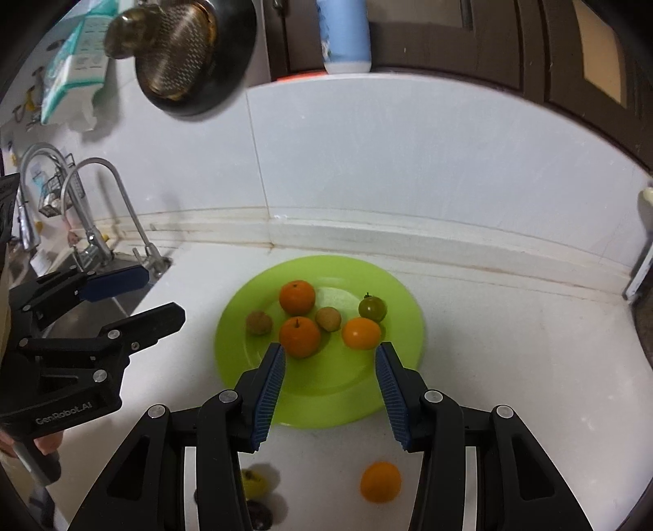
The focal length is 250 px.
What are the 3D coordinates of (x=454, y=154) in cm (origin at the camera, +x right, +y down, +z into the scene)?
(14.8, -15.0, 24.6)

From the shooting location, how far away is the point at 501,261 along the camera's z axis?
1.000ft

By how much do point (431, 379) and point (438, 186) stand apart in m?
0.228

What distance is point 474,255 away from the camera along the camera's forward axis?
1.032ft

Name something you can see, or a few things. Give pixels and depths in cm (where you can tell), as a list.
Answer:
- curved tap [130, 206]: 30.8 cm
- lime-green plate [229, 326]: 26.1 cm
- smaller orange fruit [361, 333]: 23.2 cm
- yellow fruit [253, 481]: 14.0 cm
- dark fruit [256, 514]

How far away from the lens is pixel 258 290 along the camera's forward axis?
0.303 metres

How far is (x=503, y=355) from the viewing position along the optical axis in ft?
0.732

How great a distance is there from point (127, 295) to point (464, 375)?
0.535m

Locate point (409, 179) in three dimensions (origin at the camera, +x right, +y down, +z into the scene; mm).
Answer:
(99, -127, 286)

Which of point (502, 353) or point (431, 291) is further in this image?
point (431, 291)

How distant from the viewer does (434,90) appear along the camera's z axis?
0.200m

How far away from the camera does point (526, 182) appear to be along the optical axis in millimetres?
232

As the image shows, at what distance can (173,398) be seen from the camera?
0.212 meters

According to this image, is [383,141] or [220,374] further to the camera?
[383,141]

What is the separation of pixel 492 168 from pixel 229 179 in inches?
14.67

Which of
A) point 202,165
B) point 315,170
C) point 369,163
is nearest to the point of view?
point 369,163

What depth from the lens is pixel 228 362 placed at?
0.229 meters

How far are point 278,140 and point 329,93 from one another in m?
0.093
